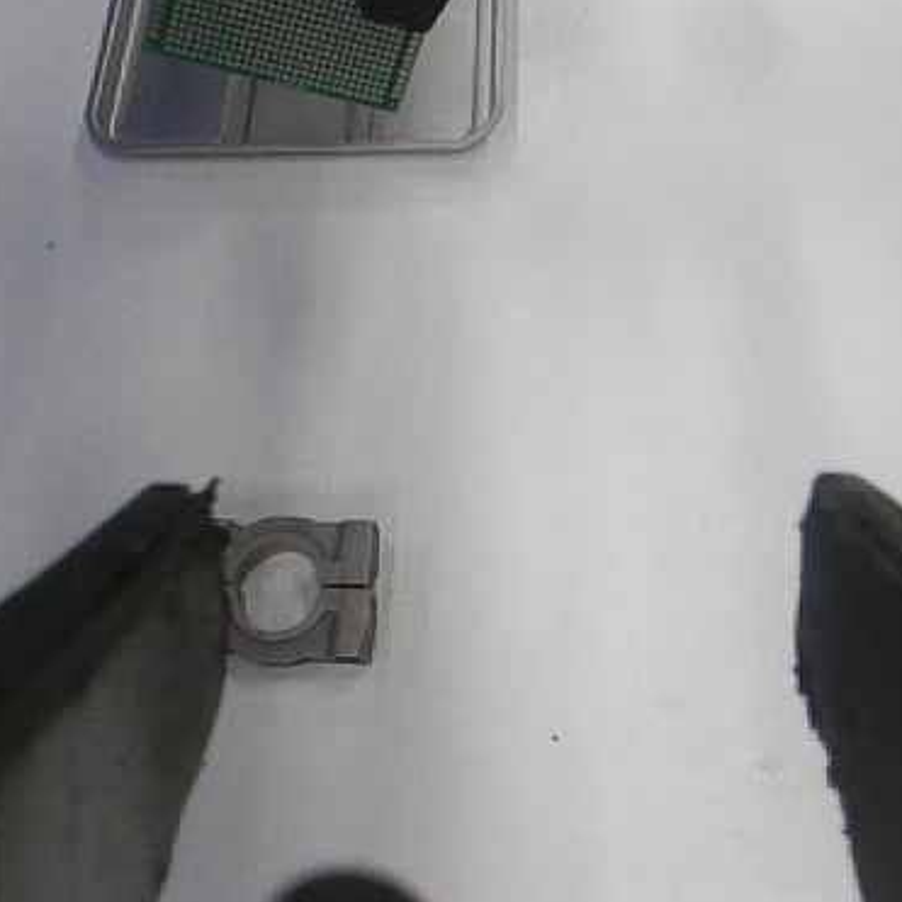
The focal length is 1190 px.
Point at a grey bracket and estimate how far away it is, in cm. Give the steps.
Position in the image: (336, 630)
Edges: (301, 519), (301, 662)
Size in the image = 662 − 519 = 143 px
Physical size ≈ 4.0 cm
Depth = focal length × physical size ÷ size in the image = 1190 × 4.0 ÷ 143 = 33.3 cm
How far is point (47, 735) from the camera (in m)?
0.078
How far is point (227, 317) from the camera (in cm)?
38.8
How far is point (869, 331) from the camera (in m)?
0.374
